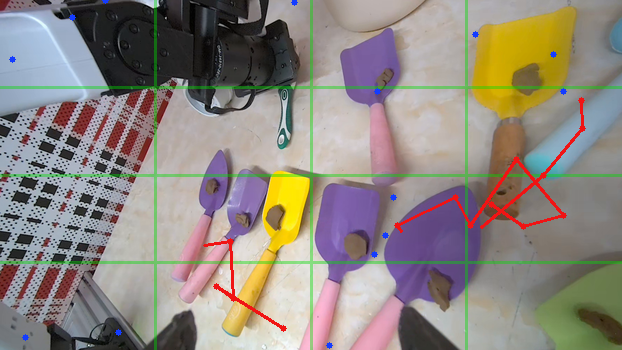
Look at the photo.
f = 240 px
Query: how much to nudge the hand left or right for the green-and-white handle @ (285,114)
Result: 0.018m left.
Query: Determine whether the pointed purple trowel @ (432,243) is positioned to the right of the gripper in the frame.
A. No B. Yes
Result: B
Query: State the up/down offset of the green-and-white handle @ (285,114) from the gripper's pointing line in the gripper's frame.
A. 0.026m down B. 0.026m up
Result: B
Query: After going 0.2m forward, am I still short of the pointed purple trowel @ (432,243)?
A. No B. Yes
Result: A
